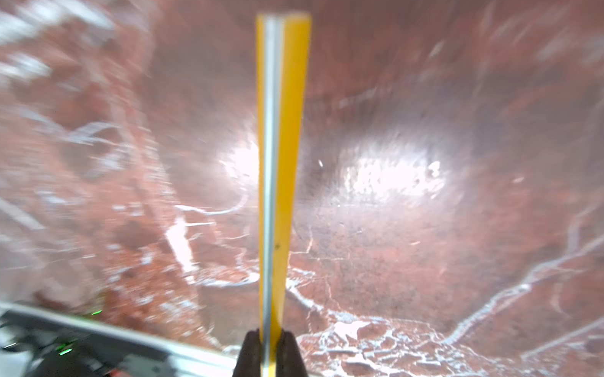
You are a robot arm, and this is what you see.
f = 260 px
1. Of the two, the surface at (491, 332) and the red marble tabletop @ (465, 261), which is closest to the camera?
the red marble tabletop @ (465, 261)
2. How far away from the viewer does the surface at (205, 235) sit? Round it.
15 cm
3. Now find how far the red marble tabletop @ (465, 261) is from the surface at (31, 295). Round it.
35 cm
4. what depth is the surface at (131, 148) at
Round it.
12 cm
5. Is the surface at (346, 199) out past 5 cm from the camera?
yes
